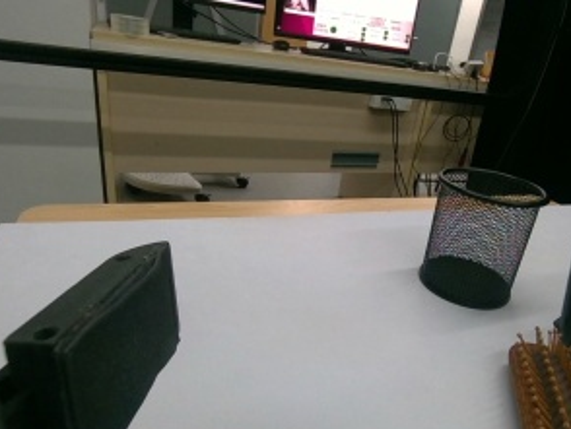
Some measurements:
> Cutting away the image from the bottom up, is the monitor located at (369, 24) gone before the cup?
no
> Would a gripper entering from the left border of the photo reach the cup sooner than one entering from the right border?
no
